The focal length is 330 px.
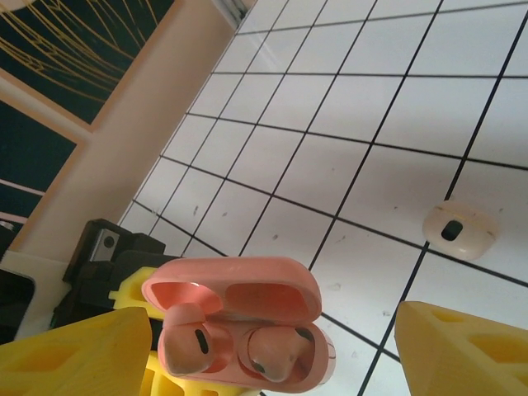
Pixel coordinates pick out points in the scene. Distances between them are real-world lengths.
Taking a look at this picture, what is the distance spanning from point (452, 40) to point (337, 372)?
0.394 metres

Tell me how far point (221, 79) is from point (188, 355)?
0.620 metres

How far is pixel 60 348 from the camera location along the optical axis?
0.233 feet

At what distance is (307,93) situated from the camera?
48.3 centimetres

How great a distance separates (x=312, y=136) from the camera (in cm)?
44.3

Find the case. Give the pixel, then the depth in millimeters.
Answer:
(240, 331), 103 millimeters

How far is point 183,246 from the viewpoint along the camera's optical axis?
1.607 ft

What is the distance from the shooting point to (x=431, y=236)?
0.290 metres

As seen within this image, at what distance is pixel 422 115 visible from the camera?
365mm

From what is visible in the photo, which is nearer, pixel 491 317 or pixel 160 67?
pixel 491 317

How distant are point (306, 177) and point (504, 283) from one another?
0.231 meters

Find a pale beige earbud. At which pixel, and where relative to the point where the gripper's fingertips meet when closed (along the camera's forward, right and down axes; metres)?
(457, 231), offset (0.180, 0.162, -0.008)

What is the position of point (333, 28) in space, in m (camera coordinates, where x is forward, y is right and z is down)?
(0.516, 0.110, -0.276)

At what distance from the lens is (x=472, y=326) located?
72 millimetres

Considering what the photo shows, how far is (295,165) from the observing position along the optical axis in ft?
1.431

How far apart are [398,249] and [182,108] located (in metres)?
0.543

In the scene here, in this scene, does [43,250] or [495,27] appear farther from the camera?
[43,250]

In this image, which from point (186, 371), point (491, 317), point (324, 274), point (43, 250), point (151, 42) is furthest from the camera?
point (151, 42)

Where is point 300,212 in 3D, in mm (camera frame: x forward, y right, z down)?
(400, 45, 12)

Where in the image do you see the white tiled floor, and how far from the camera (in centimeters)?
[346, 108], 43.0 centimeters
